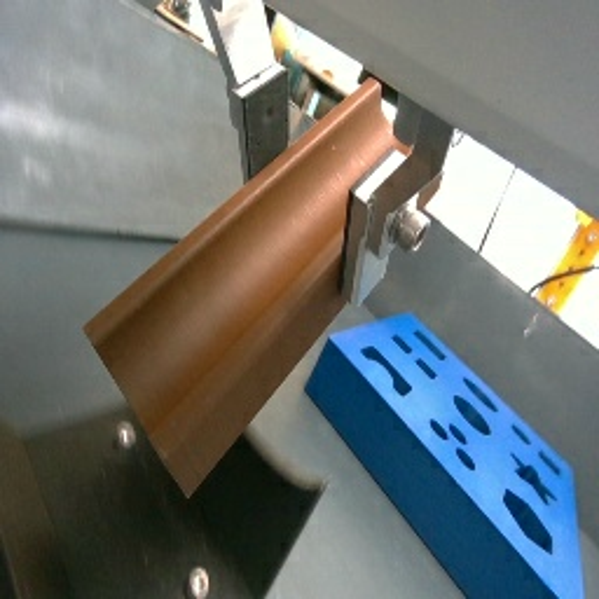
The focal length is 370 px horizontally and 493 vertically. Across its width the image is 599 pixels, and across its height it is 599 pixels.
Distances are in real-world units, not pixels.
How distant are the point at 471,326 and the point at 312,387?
0.298 meters

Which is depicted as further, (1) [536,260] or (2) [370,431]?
(1) [536,260]

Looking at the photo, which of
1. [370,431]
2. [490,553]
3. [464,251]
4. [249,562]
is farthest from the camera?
[464,251]

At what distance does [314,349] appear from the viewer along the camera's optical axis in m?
0.417

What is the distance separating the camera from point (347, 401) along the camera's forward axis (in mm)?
325

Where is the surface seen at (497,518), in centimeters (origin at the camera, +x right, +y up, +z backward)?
(15.0, -12.1, -26.5)

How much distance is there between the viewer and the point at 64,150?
0.332 metres

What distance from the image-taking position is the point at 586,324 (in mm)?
1327

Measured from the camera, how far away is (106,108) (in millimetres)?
370

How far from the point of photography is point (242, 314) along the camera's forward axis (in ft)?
0.375

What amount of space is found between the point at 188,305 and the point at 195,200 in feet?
1.183

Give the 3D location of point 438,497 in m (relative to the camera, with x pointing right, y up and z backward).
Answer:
(0.113, -0.115, -0.281)

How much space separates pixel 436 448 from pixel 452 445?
2.8 cm

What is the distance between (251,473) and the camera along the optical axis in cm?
18.3

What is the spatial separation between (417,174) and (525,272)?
1336 millimetres

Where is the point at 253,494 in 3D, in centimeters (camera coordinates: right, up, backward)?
(-2.0, -7.4, -18.3)

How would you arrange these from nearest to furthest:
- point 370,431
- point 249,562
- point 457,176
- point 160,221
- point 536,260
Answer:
point 249,562, point 370,431, point 160,221, point 536,260, point 457,176

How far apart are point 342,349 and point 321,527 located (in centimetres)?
11.7

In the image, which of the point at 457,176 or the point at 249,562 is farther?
the point at 457,176

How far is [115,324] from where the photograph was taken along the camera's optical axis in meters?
0.100

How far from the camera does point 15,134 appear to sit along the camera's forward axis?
0.992ft

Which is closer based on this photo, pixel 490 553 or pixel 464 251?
pixel 490 553

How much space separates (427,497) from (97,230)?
342 millimetres
